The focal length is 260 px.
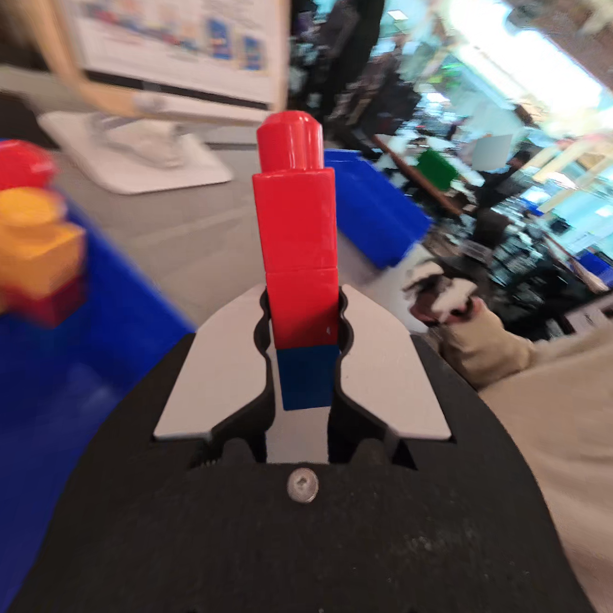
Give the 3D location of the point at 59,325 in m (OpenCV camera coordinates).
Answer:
(-0.189, 0.015, 0.197)

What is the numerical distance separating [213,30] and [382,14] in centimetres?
319.9

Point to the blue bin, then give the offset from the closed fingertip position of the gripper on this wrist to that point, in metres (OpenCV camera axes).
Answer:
[66, 348], offset (-0.204, 0.045, 0.077)

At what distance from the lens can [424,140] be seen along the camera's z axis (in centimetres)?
208.3

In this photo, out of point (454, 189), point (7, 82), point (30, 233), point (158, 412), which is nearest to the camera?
point (158, 412)

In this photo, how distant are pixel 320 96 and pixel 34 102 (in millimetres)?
3528

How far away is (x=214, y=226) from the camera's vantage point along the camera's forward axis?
1.316 feet

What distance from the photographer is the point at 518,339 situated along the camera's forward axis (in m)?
0.46

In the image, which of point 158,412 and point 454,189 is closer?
point 158,412

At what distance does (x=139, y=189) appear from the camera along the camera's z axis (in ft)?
1.19

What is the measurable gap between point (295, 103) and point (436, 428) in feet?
13.94

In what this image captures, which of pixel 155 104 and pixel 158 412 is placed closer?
pixel 158 412

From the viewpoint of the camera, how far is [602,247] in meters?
3.84

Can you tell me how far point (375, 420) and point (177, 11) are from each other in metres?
0.42

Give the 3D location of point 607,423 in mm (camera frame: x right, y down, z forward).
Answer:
(364, 141, 311)

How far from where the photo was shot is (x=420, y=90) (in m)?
4.88

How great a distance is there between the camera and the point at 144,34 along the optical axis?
0.823 feet

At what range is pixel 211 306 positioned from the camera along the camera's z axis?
0.32 meters
